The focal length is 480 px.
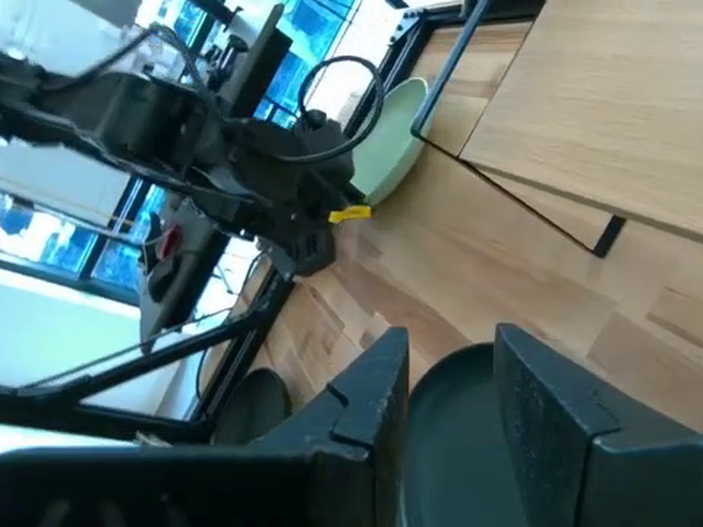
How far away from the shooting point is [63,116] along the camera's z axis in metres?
0.436

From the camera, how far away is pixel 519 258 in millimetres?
402

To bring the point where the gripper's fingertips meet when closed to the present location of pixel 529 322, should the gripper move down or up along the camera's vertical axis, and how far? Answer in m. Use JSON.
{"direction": "down", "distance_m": 0.029}

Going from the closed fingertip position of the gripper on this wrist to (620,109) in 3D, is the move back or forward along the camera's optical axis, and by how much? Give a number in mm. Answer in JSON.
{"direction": "forward", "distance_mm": 86}

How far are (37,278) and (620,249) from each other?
12.493 feet

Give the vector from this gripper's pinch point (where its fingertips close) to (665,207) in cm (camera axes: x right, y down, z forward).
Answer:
(9.2, -3.9, 5.4)

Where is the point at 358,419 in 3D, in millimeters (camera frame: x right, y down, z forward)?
(1, 21, 64)

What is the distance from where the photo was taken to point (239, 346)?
31.18 inches

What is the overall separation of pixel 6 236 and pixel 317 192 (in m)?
3.476

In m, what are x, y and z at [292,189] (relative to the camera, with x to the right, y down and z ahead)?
(-0.048, -0.062, 0.406)

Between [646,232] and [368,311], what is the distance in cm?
32.0

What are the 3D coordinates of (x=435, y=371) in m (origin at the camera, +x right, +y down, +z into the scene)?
(0.071, 0.090, 0.393)

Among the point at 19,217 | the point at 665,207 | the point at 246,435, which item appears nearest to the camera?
the point at 665,207

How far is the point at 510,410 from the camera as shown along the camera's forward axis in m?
0.088

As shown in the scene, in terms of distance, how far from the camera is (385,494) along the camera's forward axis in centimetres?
7.0

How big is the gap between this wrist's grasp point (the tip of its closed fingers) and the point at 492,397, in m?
0.283

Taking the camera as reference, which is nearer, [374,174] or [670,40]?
[670,40]

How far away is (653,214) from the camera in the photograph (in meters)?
0.164

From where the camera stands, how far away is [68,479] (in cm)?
3.7

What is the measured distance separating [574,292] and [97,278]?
3645 mm

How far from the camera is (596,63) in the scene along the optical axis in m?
0.213

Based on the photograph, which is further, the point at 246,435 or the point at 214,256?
the point at 214,256

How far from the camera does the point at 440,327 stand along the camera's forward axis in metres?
0.451

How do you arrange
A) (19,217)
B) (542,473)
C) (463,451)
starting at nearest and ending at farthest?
1. (542,473)
2. (463,451)
3. (19,217)

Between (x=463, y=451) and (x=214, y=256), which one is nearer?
(x=463, y=451)

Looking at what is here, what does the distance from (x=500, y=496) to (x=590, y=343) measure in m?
0.128

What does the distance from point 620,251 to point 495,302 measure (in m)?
0.114
